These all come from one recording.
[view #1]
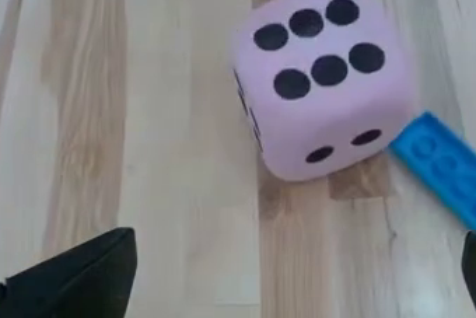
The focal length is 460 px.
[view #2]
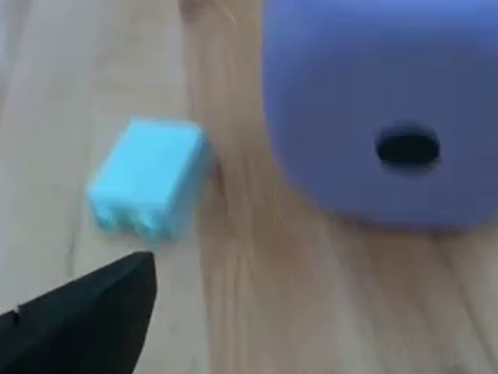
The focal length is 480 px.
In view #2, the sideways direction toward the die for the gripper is right.
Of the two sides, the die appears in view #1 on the right.
